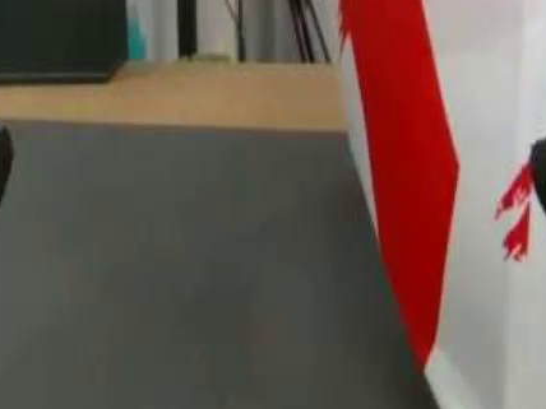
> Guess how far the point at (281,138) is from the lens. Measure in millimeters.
572
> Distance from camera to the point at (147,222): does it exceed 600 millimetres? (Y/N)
N
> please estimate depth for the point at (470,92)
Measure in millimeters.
193
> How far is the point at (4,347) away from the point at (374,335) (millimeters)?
191
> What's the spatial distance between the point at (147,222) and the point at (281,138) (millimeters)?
177
